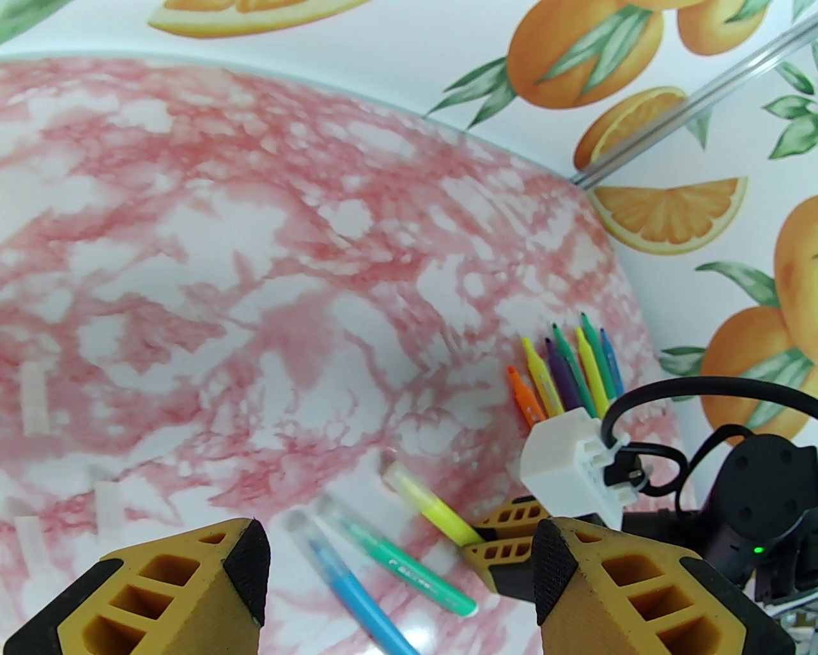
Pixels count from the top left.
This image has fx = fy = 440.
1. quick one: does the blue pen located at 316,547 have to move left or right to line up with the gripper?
right
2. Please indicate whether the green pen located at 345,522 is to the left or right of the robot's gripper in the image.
left
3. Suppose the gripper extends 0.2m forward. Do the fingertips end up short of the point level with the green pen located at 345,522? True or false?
false
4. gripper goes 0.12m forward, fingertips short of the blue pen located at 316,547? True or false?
false
